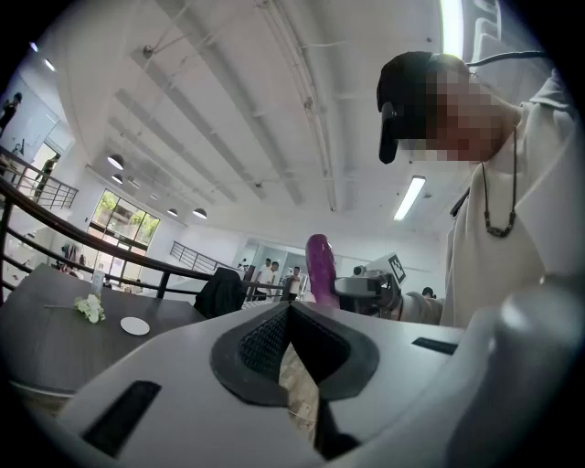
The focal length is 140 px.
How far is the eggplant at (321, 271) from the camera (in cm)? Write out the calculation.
Physical size ~ 4.3 cm
Endpoints: (308, 273), (334, 270)
Size in pixels = sqrt((334 - 308)**2 + (273 - 270)**2) = 26 px
Distance from the camera = focal length * physical size / size in pixels = 140 * 4.3 / 26 = 23.2 cm
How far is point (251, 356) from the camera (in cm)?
6.0
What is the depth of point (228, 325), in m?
0.067
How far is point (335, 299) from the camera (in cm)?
20.1
